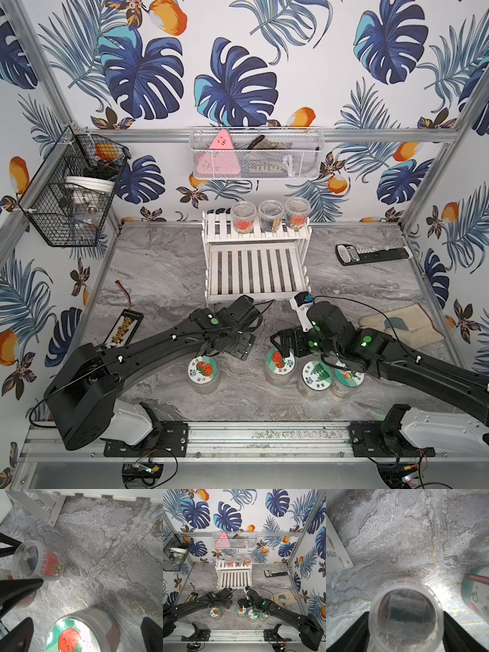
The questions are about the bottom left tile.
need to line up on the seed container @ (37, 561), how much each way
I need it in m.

left 0.085 m, up 0.004 m

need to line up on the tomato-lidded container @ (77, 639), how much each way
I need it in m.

left 0.014 m, down 0.049 m

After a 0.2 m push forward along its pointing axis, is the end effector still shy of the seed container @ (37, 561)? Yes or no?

no

